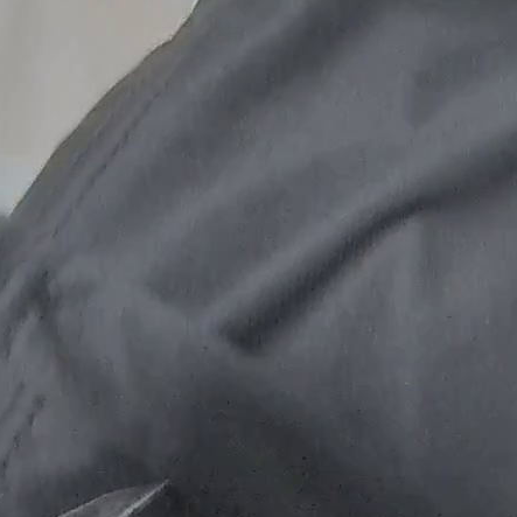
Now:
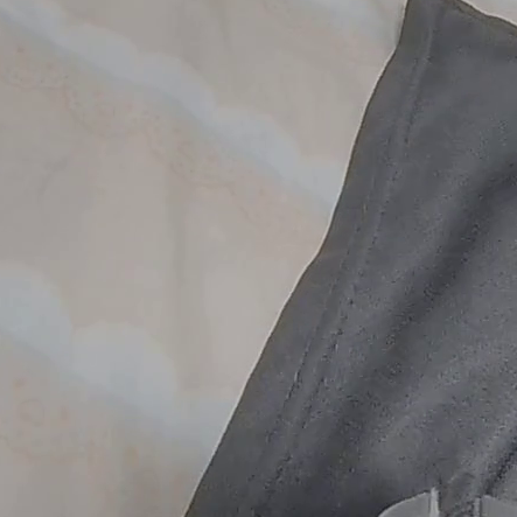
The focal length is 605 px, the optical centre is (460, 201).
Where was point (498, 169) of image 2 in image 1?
out of view
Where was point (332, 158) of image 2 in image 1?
out of view
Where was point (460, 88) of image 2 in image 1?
out of view
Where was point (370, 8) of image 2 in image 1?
out of view
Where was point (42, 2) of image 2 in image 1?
out of view
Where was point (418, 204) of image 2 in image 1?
out of view
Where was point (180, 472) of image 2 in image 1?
out of view
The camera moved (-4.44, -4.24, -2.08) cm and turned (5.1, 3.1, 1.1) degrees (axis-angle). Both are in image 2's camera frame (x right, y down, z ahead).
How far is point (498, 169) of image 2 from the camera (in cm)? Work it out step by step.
Same point in image 1: out of view, so can't triangulate
Depth by eye ≈ 19.8 cm
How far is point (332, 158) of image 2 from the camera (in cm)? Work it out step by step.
Same point in image 1: out of view, so can't triangulate
Depth by eye ≈ 18.3 cm
